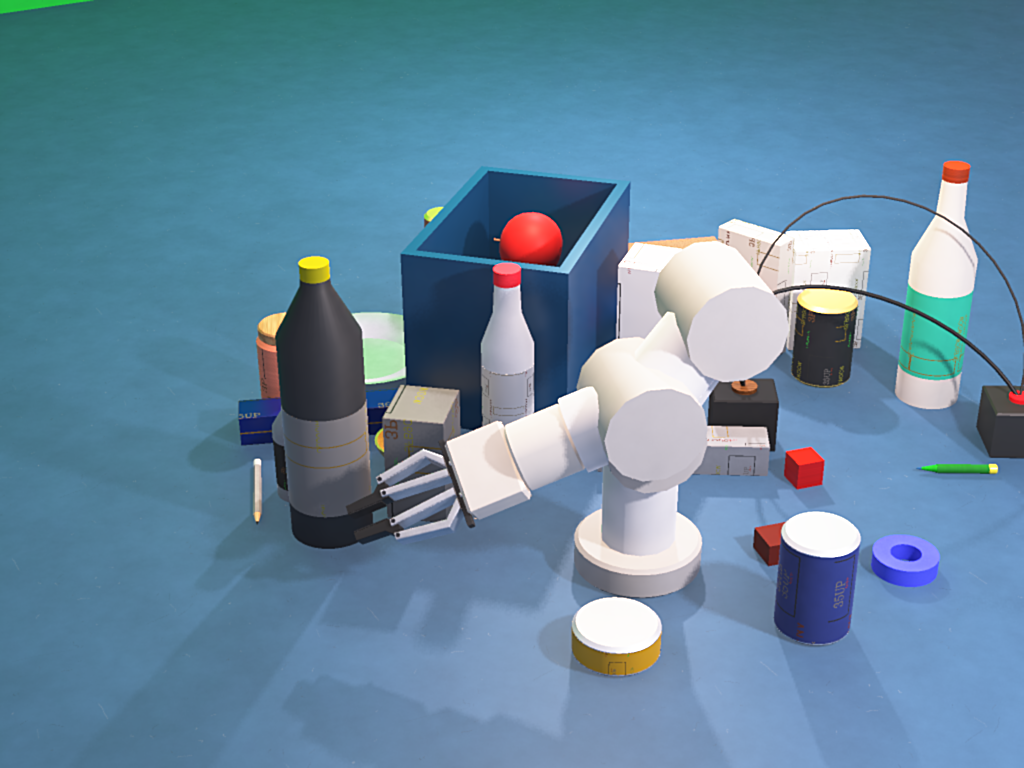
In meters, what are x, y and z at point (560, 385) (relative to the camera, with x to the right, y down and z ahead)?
(0.056, 0.002, 1.816)

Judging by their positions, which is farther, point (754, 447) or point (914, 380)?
point (914, 380)

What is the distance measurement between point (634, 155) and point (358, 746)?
5.113ft

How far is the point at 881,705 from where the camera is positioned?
143.1 cm

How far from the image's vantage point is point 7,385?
1.990m

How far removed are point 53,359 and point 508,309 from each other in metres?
0.676

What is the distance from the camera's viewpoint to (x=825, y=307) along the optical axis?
1921 millimetres

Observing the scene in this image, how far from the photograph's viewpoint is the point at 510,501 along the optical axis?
151.2cm

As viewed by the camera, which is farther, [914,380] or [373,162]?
[373,162]

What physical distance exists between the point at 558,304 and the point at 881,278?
69.2 cm

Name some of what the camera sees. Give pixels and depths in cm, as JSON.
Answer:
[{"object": "bottle", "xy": [323, 411], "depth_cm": 158.2}, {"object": "can", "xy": [616, 637], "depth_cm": 146.5}]

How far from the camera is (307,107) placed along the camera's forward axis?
2.971m

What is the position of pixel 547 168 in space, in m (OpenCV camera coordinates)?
(0.060, -0.367, 2.671)

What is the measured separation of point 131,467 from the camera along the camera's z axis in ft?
5.939

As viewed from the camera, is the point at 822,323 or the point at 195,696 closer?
the point at 195,696

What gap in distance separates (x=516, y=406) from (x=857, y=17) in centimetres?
207.1

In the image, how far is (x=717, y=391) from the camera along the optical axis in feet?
5.972

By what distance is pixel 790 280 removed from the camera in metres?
2.007
